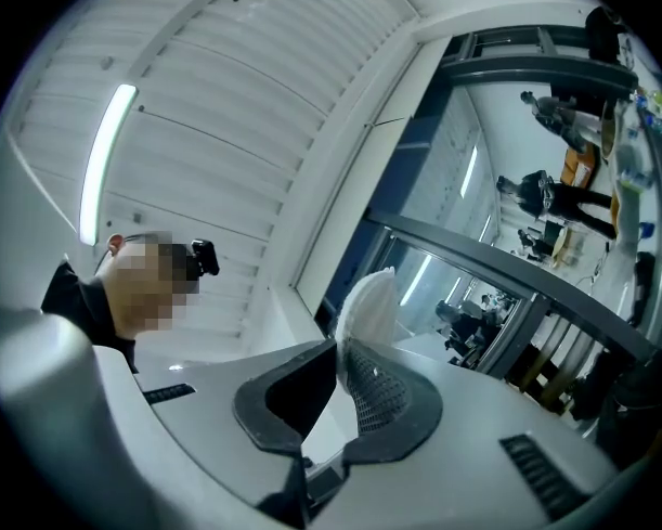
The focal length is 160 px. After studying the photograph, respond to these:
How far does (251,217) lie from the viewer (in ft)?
4.786

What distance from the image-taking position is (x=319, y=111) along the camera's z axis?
1.269m

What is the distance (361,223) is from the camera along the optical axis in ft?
3.687

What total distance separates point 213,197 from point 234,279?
2.722ft

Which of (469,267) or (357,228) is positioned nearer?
(469,267)

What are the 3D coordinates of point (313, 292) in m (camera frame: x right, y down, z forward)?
(-0.139, 0.217, 1.300)

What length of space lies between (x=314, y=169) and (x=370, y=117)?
2.484 feet

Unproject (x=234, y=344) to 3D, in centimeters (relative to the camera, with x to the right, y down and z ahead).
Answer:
(-123.1, 100.2, 182.5)

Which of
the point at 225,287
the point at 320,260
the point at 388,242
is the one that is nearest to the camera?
the point at 388,242

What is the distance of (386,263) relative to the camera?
0.923 meters

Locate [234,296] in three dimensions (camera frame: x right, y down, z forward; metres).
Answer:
(-1.078, 0.351, 1.689)

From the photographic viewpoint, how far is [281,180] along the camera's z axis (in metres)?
1.434

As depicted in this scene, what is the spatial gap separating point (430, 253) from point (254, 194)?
1.489 metres

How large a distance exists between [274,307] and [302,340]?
48.0cm

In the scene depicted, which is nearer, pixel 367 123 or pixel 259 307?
pixel 367 123

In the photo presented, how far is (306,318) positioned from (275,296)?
0.347 metres

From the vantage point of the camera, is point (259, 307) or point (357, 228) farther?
point (259, 307)

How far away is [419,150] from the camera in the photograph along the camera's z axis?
3.685 ft

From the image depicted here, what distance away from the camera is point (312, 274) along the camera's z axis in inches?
54.42

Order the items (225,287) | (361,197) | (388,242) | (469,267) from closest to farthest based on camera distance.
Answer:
1. (469,267)
2. (388,242)
3. (361,197)
4. (225,287)

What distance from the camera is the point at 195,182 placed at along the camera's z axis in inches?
42.74

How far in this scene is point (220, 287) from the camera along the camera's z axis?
1573 mm

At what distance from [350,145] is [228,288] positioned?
187.2cm
